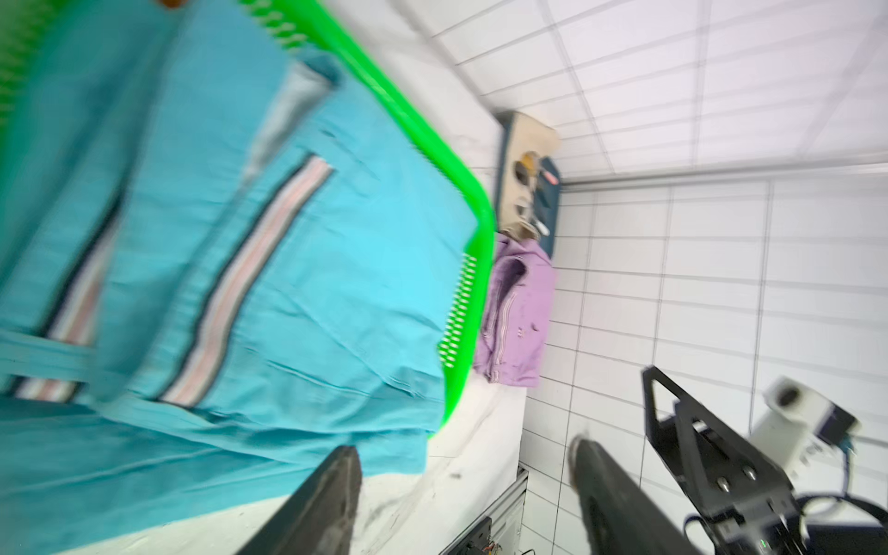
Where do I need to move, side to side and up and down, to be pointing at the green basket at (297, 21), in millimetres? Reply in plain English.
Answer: Needs 103 millimeters to the left and 137 millimeters up to point at the green basket at (297, 21).
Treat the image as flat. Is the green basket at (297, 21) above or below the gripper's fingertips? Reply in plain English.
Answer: In the image, the green basket at (297, 21) is above the gripper's fingertips.
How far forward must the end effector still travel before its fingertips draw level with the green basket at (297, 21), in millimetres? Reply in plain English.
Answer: Approximately 199 millimeters.
